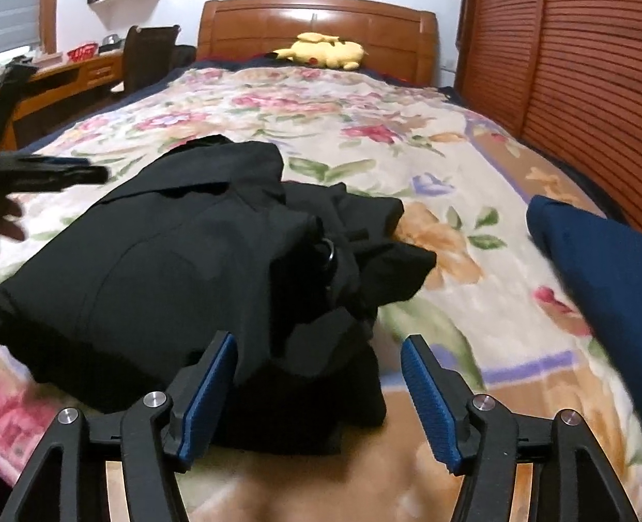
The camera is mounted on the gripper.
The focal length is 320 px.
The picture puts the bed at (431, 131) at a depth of 71cm.
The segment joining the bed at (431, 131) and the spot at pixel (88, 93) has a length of 184cm.
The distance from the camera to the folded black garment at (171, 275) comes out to 15cm.
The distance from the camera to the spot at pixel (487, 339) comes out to 23cm.
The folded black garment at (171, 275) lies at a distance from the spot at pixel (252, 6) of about 211cm.
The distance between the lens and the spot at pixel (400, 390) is 19cm.
